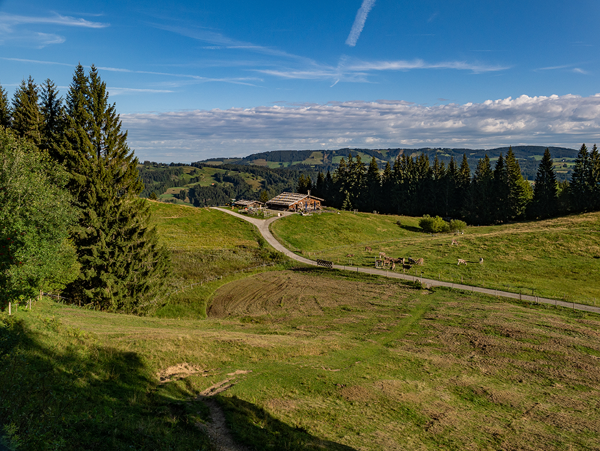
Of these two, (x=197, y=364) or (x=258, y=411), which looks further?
(x=197, y=364)

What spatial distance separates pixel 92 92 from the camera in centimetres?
3247

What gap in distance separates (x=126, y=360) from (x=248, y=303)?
23322mm

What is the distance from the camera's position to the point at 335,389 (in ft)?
60.0

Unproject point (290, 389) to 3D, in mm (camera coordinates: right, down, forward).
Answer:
(-534, 8834, 17797)

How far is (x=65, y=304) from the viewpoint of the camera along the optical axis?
29.4m

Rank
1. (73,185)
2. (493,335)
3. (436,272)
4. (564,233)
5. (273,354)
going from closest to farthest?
(273,354), (493,335), (73,185), (436,272), (564,233)

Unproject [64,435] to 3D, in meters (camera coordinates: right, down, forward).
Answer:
(-6.25, 5.57, 8.76)

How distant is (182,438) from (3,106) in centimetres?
4530

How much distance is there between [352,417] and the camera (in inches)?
620

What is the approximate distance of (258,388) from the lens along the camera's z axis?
17375 millimetres

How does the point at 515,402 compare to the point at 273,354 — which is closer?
the point at 515,402

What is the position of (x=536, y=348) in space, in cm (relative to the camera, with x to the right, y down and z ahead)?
(1740, 900, 2425)

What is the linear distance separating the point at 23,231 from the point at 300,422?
1732 centimetres

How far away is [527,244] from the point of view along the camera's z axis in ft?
197

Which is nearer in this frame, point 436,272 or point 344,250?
point 436,272

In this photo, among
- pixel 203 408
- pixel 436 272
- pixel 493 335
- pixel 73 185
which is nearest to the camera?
pixel 203 408

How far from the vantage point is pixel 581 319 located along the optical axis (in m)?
30.4

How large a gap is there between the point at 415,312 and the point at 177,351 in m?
24.1

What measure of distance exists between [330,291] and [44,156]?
106 feet

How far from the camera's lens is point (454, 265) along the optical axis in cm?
5272

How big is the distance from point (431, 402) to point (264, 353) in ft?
34.0

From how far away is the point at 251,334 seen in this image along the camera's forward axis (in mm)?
26219
